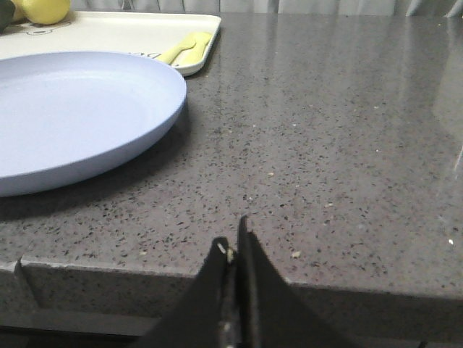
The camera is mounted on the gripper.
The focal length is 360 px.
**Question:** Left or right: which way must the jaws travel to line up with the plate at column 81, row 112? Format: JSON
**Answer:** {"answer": "left"}

